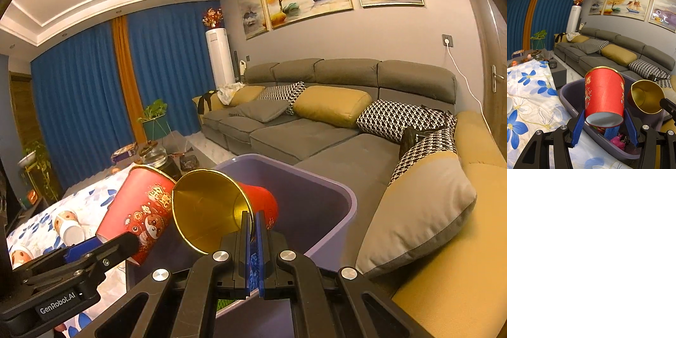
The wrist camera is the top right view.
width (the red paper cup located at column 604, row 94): 0.054 m
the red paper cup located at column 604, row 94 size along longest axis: 0.096 m
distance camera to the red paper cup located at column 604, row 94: 0.111 m
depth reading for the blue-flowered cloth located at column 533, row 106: 0.177 m
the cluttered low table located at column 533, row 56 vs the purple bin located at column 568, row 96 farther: the cluttered low table
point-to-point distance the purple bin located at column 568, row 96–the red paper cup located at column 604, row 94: 0.145 m
